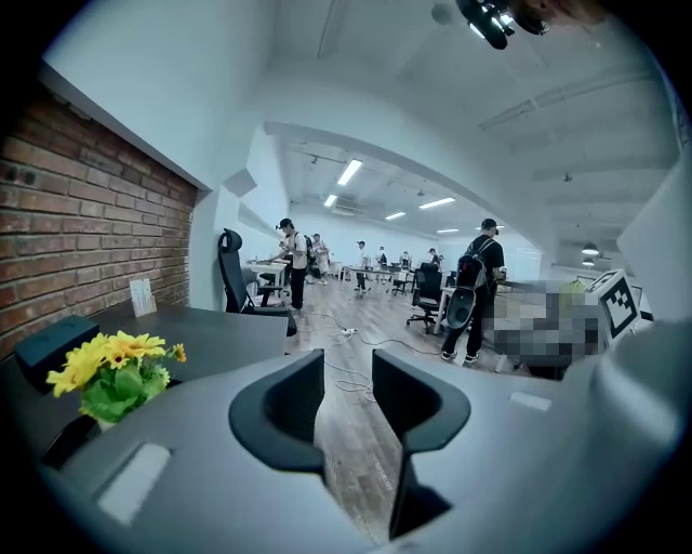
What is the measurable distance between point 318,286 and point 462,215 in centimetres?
475.6

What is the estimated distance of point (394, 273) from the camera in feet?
14.78

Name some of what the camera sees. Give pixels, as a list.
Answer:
- flower (114, 369)

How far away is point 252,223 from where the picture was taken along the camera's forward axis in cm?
223.4

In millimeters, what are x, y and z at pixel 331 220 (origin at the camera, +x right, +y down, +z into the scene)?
(-504, -1615, 4810)

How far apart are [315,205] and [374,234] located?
6.683 feet

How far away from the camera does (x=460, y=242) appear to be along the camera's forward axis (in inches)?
170.19

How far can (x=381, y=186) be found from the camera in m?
4.02

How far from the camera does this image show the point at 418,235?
4909mm

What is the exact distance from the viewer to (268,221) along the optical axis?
2.75 meters

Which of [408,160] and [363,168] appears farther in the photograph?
[363,168]

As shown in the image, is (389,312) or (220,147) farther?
(389,312)

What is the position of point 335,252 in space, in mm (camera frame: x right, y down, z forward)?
(-371, -622, 4896)

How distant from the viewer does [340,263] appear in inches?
193.70

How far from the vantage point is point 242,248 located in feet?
6.32

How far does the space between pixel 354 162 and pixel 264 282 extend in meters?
2.75

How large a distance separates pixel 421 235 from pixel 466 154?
3460 mm

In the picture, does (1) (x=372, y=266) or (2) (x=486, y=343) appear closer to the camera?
(2) (x=486, y=343)
